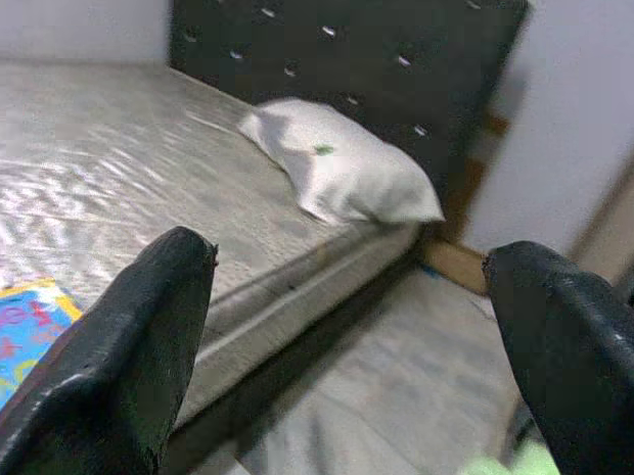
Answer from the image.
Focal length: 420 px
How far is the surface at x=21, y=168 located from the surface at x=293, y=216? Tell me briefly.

Around 55.1 cm, point to point.

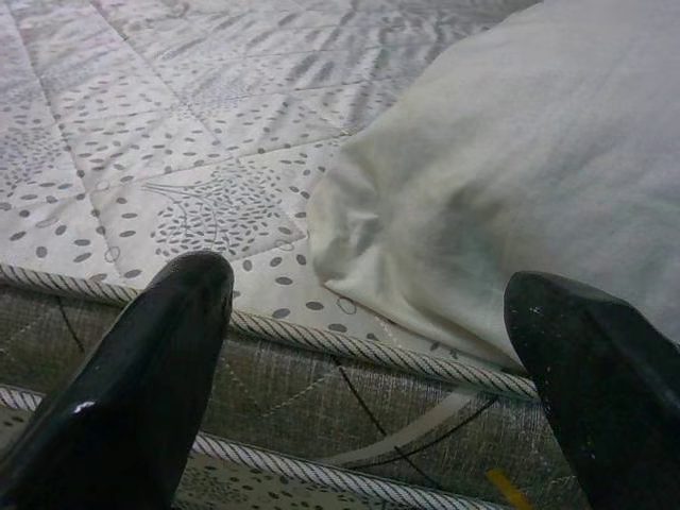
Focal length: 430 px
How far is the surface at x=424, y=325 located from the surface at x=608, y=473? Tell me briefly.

Around 13.4 cm, point to point.

